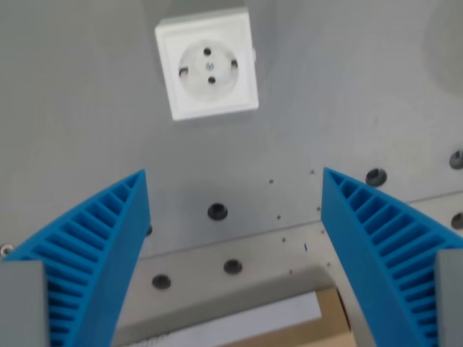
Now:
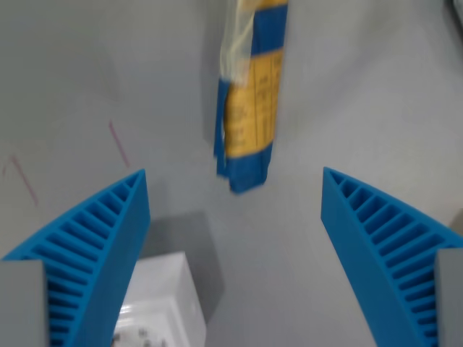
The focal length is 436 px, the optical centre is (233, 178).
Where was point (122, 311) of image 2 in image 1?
[199, 30]
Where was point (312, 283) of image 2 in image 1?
[358, 54]
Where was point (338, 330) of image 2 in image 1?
[374, 108]
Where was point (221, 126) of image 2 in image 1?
out of view
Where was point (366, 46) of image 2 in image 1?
out of view
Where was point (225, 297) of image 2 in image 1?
[277, 66]
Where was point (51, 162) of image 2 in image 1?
out of view
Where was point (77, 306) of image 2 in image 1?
on the gripper
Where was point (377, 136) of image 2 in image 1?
out of view
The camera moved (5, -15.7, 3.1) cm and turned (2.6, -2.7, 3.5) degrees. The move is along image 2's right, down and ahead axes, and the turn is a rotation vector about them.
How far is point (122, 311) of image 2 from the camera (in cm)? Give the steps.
Same point in image 1: (199, 30)
Lens distortion: small
Without the rotation = (199, 30) rotated by (-2.6, 2.7, -3.5) degrees = (212, 54)
Parallax in y = 54 - 311 = -257 px
Pixels from centre = 54 - 178 = -124 px
Depth = (focal length * move down - pixels from centre * move ahead) / parallax = (436 * (-15.7) - (-124) * 3.1) / (-257) = (-6845.2 - (-384.4)) / (-257) = -6460.8 / (-257) = 25.1 cm
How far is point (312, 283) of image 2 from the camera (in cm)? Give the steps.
Same point in image 1: (358, 54)
Lens distortion: small
Without the rotation = (358, 54) rotated by (-2.6, 2.7, -3.5) degrees = (372, 66)
Parallax in y = 66 - 283 = -217 px
Pixels from centre = 66 - 178 = -112 px
Depth = (focal length * move down - pixels from centre * move ahead) / parallax = (436 * (-15.7) - (-112) * 3.1) / (-217) = (-6845.2 - (-347.2)) / (-217) = -6498 / (-217) = 29.9 cm
